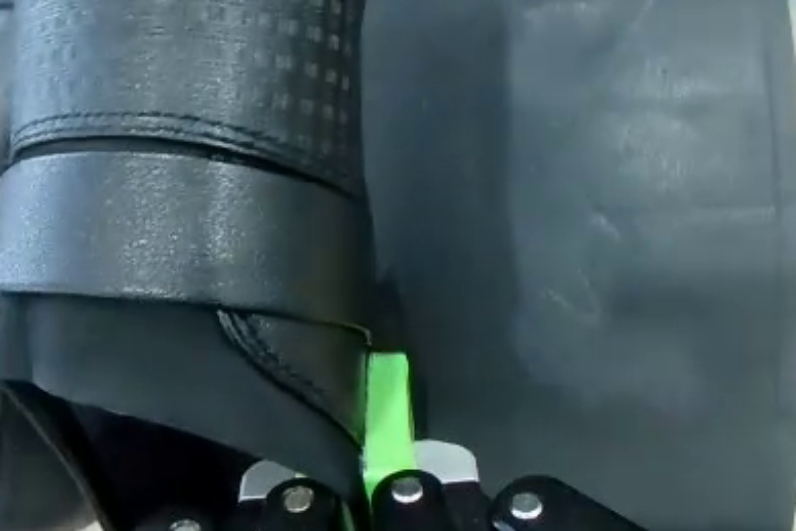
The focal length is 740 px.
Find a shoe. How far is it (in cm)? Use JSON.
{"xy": [195, 39], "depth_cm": 10.8}
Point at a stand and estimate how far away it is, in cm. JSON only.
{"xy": [595, 142], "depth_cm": 22.0}
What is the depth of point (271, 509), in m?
0.102
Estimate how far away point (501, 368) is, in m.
0.232
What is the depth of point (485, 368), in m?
0.234
